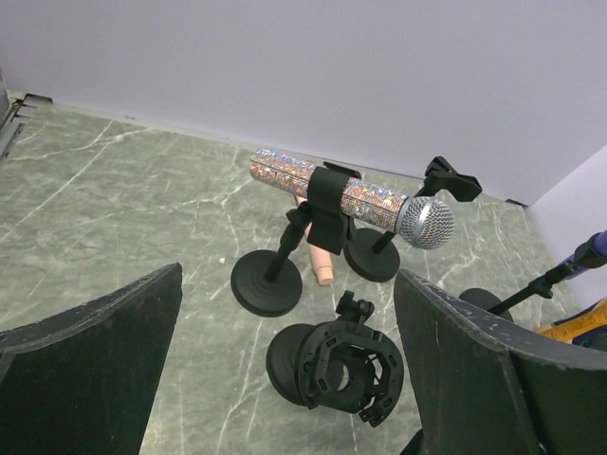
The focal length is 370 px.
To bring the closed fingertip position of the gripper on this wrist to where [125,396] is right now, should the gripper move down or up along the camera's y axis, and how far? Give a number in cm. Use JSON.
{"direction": "down", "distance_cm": 2.9}

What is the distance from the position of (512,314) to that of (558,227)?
34.5cm

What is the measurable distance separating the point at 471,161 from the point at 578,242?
0.32 metres

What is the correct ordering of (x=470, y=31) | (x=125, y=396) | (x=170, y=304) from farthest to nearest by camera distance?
(x=470, y=31)
(x=170, y=304)
(x=125, y=396)

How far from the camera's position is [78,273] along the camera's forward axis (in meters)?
0.48

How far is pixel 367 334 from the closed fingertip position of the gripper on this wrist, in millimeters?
243

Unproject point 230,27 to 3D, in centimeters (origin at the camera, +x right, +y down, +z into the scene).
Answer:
(-11.2, -31.8, 57.8)

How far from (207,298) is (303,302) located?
14.5 centimetres

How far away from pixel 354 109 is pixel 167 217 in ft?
1.33

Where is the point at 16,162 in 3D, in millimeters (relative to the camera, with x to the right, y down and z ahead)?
(-425, -100, 546)

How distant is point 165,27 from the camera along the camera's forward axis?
57.1cm

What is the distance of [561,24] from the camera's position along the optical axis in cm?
61.2

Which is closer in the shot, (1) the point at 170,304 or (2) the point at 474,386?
(2) the point at 474,386

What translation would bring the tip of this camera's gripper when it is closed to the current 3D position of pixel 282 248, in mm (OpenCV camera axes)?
(-20, 7, 340)

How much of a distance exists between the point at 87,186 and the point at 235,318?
307mm

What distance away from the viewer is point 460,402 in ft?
0.27

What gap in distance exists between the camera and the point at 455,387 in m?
0.09

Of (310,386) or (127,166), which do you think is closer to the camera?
(310,386)

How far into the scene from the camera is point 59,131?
1.993ft

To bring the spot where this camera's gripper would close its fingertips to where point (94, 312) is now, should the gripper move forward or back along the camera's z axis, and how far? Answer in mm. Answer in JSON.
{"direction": "back", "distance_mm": 54}

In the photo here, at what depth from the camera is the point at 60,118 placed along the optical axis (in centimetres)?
62.5

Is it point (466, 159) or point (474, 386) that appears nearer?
point (474, 386)

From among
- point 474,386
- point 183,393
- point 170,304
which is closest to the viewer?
point 474,386

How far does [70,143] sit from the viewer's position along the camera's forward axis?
601 millimetres

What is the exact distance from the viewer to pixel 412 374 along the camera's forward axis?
122 millimetres

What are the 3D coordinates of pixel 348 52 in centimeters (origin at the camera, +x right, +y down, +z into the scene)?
(7.9, -30.1, 62.7)

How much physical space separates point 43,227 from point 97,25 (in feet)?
1.04
